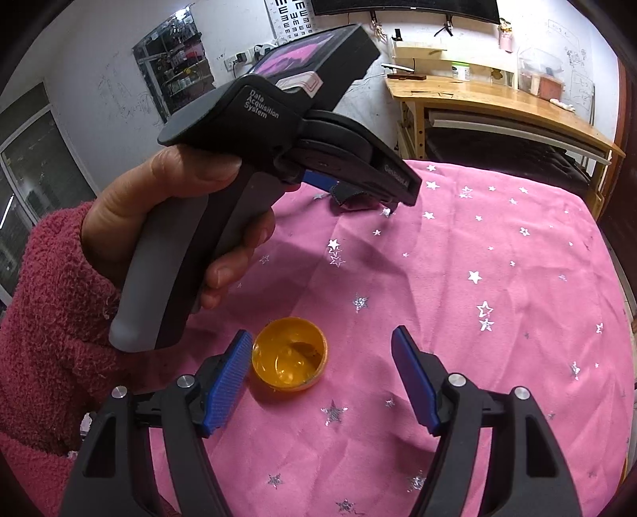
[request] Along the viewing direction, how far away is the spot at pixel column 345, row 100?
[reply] 112.1 centimeters
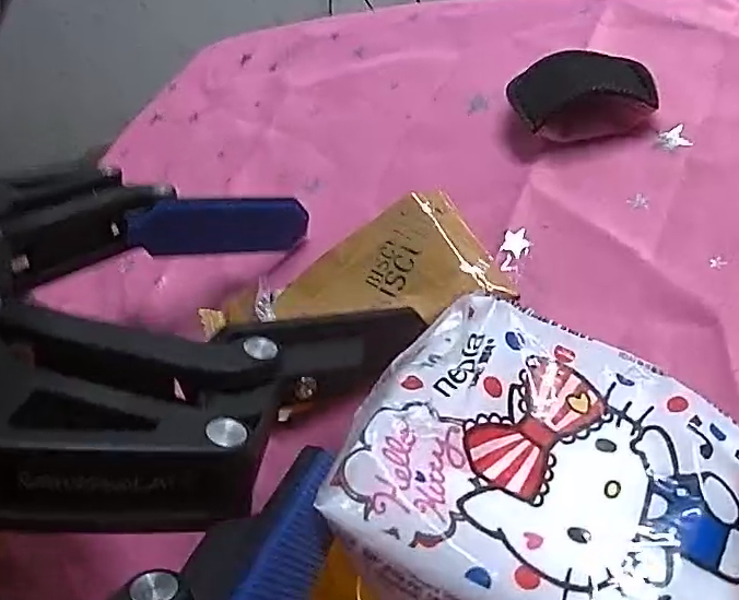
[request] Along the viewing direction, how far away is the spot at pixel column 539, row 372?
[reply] 12.2 centimeters
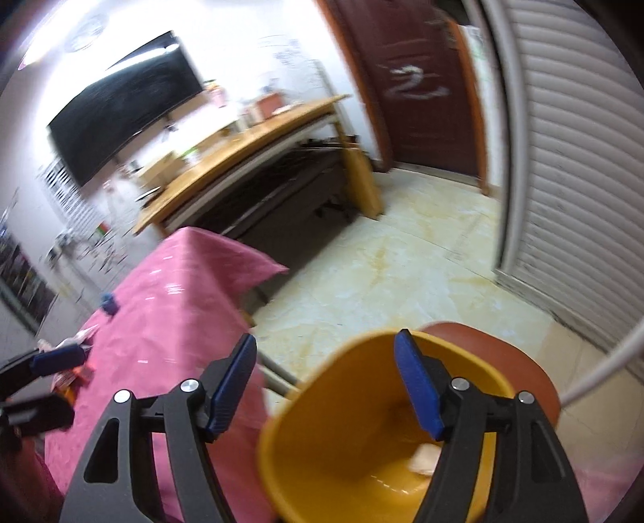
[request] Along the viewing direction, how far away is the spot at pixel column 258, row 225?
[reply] 106.3 centimeters
